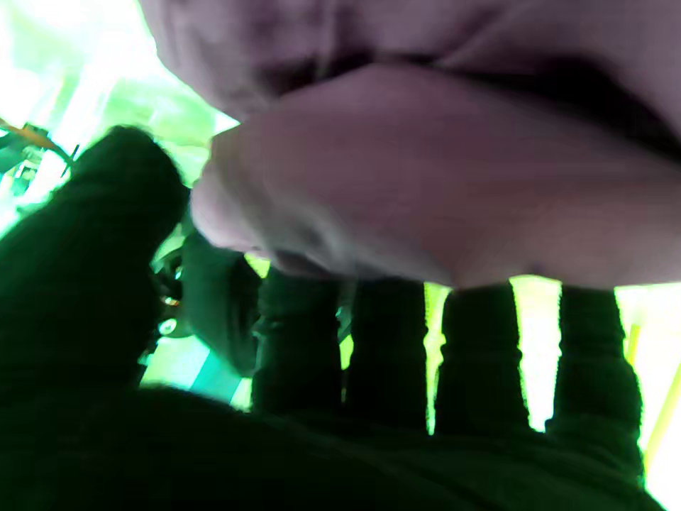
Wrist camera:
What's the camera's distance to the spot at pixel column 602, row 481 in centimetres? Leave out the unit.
7.1

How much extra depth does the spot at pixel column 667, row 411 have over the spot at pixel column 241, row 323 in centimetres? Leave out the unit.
20.3

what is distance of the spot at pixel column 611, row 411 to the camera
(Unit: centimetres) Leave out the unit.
9.8

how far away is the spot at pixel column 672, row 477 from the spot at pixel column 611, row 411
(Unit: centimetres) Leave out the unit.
49.9

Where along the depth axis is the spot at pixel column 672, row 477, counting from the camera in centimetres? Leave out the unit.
41.7

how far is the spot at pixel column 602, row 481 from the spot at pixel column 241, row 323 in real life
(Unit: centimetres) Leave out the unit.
19.6

